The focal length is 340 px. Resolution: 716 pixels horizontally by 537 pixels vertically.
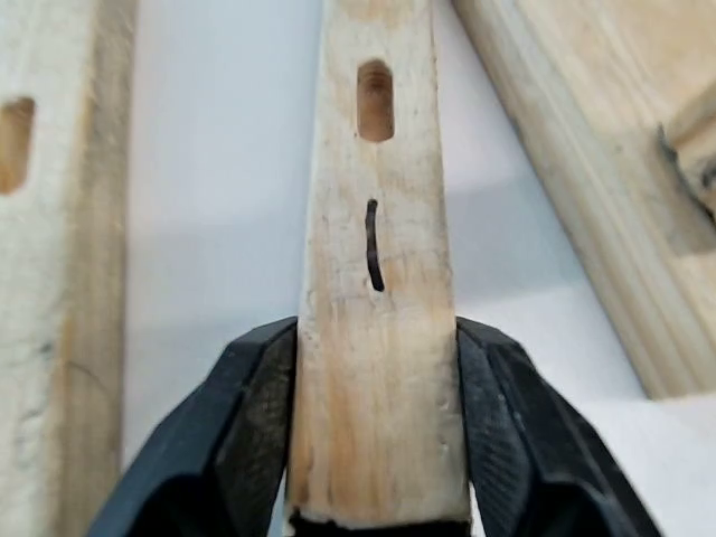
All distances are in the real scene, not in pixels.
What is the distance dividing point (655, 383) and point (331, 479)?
0.317 ft

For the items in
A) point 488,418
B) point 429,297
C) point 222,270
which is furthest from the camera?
point 222,270

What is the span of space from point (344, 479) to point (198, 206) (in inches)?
3.93

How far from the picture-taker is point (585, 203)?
4.12 inches

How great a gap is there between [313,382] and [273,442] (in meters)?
0.016

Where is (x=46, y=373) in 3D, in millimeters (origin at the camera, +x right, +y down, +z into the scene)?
(-77, 19, 81)

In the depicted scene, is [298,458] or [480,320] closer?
[298,458]

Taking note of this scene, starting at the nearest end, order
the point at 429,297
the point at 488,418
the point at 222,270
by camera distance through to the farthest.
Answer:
the point at 488,418, the point at 429,297, the point at 222,270

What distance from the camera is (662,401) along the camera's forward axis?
4.03 inches

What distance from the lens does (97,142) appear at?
0.109 metres

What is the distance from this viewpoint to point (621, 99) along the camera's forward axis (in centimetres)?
10.3

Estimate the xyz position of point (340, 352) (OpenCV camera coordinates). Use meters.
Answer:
(-0.007, 0.015, 0.084)

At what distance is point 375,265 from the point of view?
0.093 m

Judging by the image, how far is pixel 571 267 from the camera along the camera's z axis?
0.376 feet

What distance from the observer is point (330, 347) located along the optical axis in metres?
0.084

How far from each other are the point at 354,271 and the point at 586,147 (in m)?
0.079

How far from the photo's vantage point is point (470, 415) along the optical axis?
0.077 meters

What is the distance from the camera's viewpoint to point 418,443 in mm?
78

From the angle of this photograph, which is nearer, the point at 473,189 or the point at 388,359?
the point at 388,359

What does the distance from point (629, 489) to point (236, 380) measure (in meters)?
0.069

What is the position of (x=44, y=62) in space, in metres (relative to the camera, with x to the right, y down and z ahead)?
(-0.110, -0.079, 0.112)

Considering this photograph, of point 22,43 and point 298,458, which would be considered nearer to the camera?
point 298,458

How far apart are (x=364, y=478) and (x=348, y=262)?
5.3 cm
